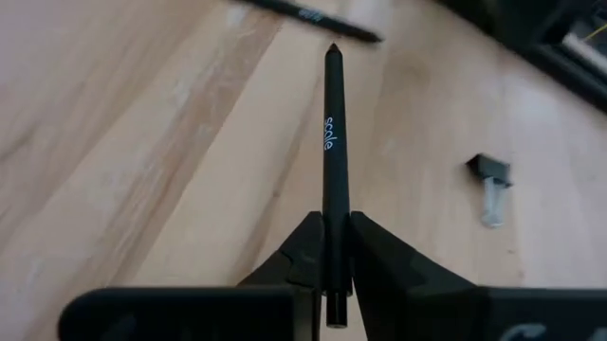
What's the camera depth reading for the slim black pen at 333,180? I need it in millimeters. Number only.
Answer: 109
What's the camera depth reading for the spot at 486,239? I need it in millimeters. Number only.
Answer: 223
What's the camera depth reading for the spot at 192,150? I need it in millimeters. Number only.
Answer: 165
What's the camera depth reading for the spot at 354,170? I need it in millimeters. Number only.
Answer: 203
What's the camera depth reading for the spot at 481,59? I need it in millimeters. Number only.
Answer: 346
